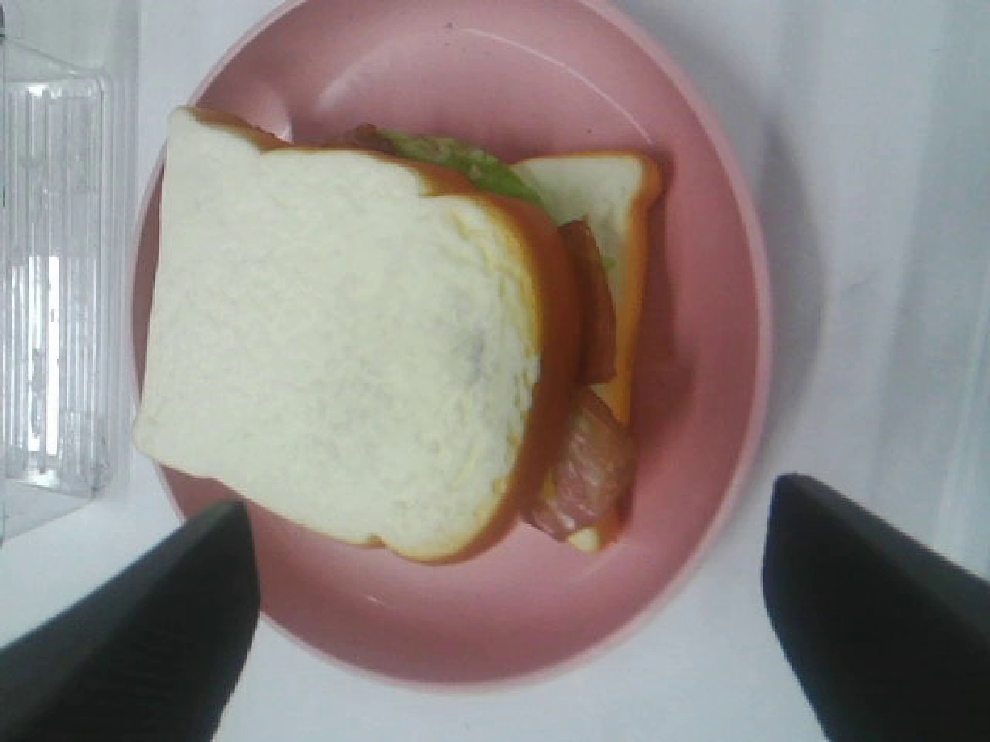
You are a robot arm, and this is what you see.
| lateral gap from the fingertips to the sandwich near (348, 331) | left 4 cm |
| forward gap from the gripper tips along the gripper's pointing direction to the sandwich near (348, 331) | 8 cm |
